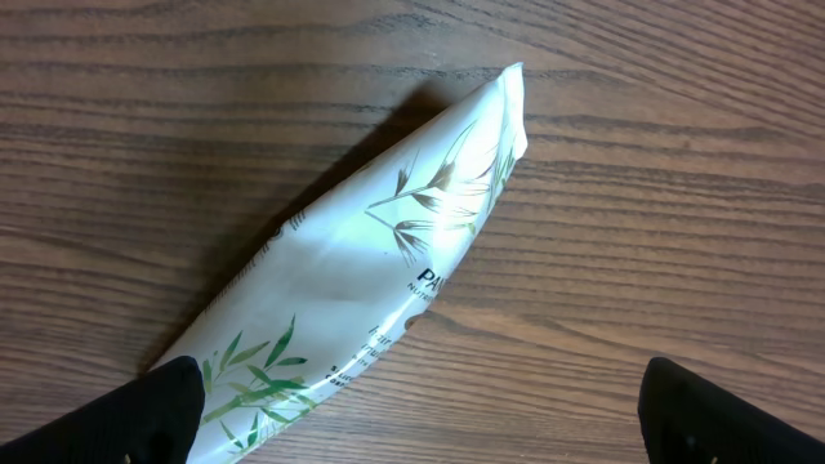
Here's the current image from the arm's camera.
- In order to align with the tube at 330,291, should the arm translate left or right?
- The tube at 330,291? left.
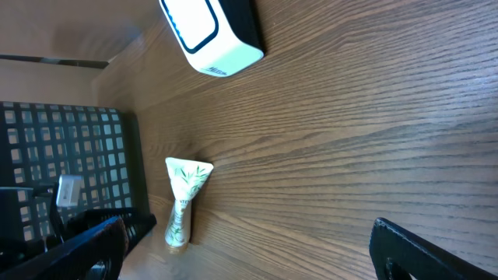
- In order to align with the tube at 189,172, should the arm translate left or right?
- The tube at 189,172? left.
